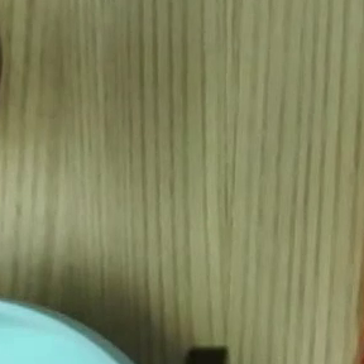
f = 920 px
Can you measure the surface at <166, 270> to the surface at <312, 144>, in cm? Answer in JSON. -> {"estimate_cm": 5.8}
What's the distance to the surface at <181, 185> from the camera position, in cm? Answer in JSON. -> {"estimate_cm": 27.2}
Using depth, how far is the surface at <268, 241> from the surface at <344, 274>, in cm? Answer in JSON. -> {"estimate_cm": 2.4}
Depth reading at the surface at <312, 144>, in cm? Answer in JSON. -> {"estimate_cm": 26.1}
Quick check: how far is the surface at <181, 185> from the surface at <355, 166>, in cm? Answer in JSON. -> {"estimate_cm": 5.1}
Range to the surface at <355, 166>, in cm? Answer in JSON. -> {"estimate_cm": 25.8}
